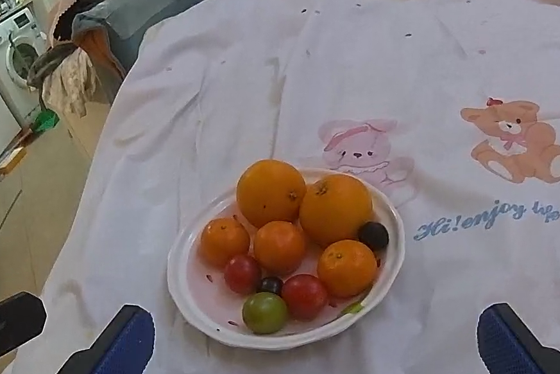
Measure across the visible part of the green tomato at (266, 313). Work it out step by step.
Actual size ≈ 3.4 cm
Endpoints: (241, 313), (288, 313)
Apparent size = 288 - 241 = 47 px
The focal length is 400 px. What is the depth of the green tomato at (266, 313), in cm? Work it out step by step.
Depth = focal length × actual size / apparent size = 400 × 3.4 / 47 = 28.9 cm
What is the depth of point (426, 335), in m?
0.256
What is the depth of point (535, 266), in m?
0.262
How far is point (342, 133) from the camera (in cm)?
44.3
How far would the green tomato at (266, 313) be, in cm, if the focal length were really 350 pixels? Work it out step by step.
Depth = focal length × actual size / apparent size = 350 × 3.4 / 47 = 25.3 cm
